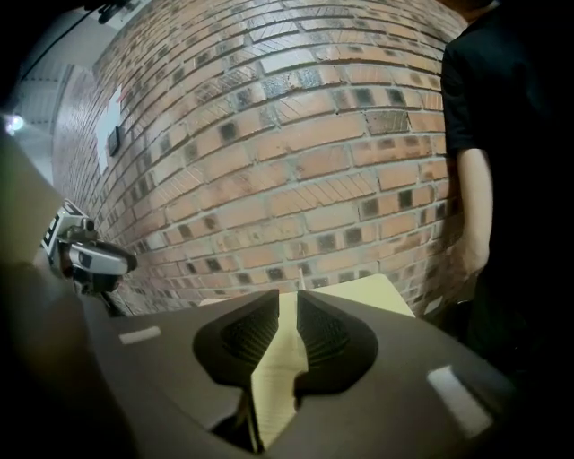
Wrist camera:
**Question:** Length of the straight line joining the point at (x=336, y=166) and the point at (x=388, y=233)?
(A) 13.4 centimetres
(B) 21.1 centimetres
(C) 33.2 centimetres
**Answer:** (B)

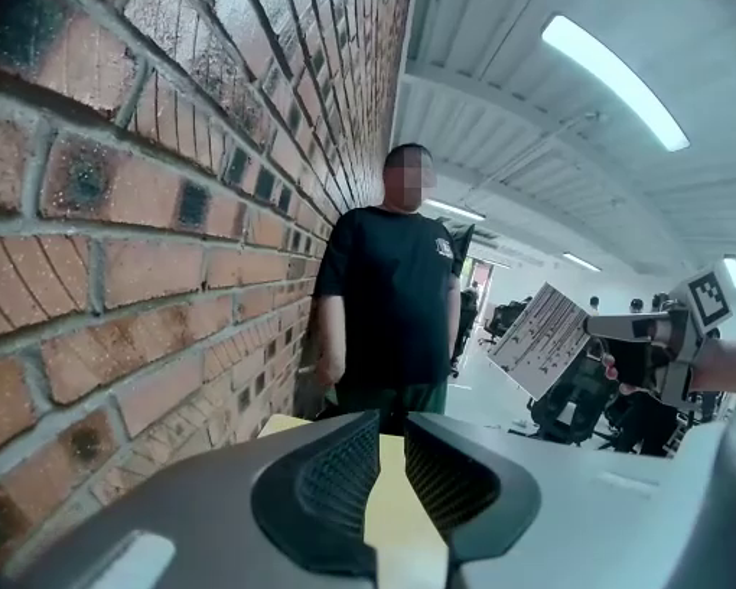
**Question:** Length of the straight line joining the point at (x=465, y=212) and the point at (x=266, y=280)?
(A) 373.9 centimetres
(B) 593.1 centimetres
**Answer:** (A)

